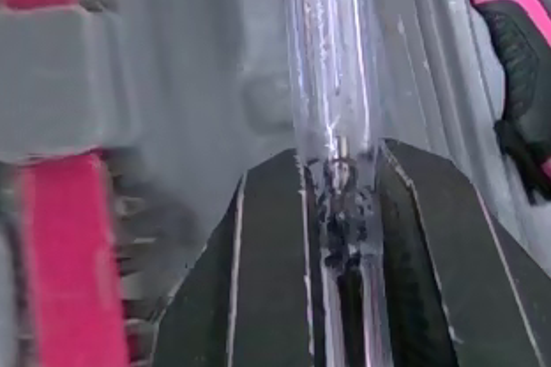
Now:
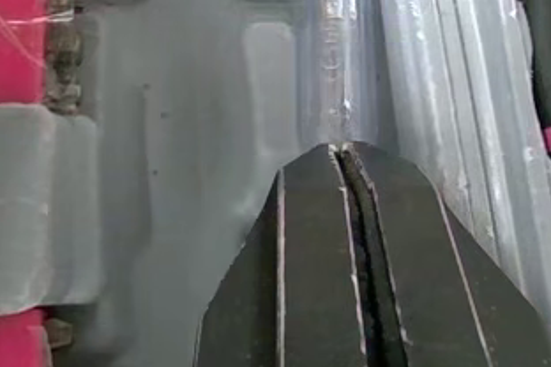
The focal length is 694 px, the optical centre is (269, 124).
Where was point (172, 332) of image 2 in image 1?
[195, 168]
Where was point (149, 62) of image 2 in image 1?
out of view
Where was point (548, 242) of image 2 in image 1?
[470, 69]
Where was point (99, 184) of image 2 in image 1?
[129, 61]
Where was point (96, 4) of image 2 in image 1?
out of view
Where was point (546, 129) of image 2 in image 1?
out of view
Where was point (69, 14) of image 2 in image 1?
out of view
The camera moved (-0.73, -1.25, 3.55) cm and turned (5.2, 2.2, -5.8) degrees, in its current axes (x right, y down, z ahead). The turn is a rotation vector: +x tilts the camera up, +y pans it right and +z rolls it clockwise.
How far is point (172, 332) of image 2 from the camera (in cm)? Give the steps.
Same point in image 1: (195, 168)
Lens distortion: small
Without the rotation = (195, 168) rotated by (-5.2, -2.2, 5.8) degrees = (160, 223)
Disparity in y = 223 − 332 = -109 px
Pixels from centre = 223 − 124 = 99 px
Depth = (focal length × move down − pixels from centre × move ahead) ÷ disparity = (694 × (-1.25) − 99 × 3.55) ÷ (-109) = (-867.5 − 351.45) ÷ (-109) = -1218.95 ÷ (-109) = 11.2 cm
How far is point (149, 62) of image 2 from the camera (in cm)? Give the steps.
Same point in image 1: out of view, so can't triangulate
Depth ≈ 12.2 cm
